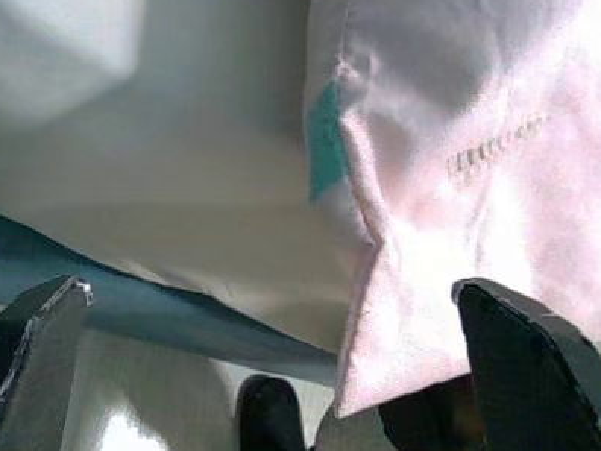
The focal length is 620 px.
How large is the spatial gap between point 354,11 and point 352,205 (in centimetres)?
5.6

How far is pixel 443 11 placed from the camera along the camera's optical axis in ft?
0.549

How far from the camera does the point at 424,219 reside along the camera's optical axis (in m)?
0.173

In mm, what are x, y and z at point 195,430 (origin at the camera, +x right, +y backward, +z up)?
(-111, -639, -214)

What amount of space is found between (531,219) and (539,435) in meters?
0.141

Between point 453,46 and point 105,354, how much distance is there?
53.2 centimetres

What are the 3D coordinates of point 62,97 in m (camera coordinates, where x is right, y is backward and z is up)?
(-0.085, -0.213, 0.046)

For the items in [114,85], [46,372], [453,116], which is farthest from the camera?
[114,85]

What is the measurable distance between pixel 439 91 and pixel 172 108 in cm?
9.7

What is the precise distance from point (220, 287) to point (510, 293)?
0.217m

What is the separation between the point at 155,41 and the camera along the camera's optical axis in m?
0.214

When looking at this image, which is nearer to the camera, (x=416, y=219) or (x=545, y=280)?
(x=416, y=219)

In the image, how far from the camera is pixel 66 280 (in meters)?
0.099

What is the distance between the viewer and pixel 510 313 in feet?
0.325

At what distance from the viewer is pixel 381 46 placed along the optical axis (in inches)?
6.66

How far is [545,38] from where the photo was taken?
0.169 metres

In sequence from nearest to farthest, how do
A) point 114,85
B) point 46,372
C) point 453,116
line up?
1. point 46,372
2. point 453,116
3. point 114,85

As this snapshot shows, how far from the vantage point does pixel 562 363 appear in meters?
0.084

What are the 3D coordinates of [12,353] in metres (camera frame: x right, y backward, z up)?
(-0.037, -0.077, -0.017)

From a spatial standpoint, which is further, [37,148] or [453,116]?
[37,148]

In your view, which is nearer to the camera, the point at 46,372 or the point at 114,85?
the point at 46,372

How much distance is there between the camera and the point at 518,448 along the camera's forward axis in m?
0.093

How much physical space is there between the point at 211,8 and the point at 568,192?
14.0 centimetres
